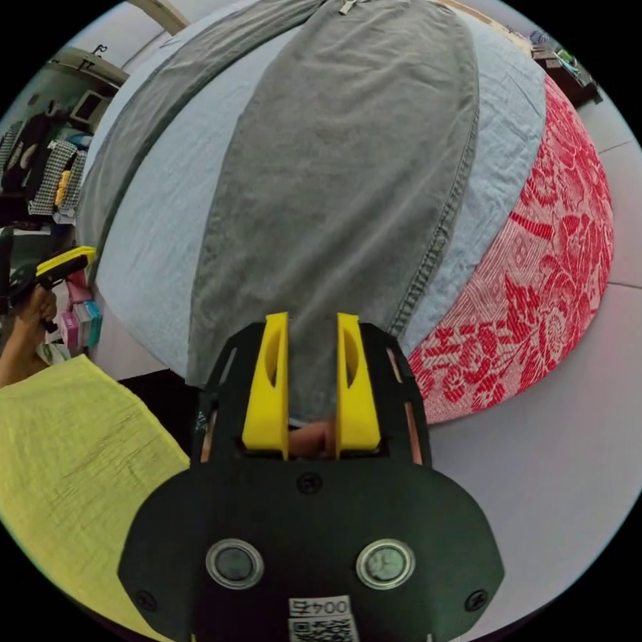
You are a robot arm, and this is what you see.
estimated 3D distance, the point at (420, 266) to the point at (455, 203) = 4 inches
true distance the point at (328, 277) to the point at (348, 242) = 2 inches
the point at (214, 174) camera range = 10 inches
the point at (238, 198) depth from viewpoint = 10 inches
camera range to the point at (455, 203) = 8 inches
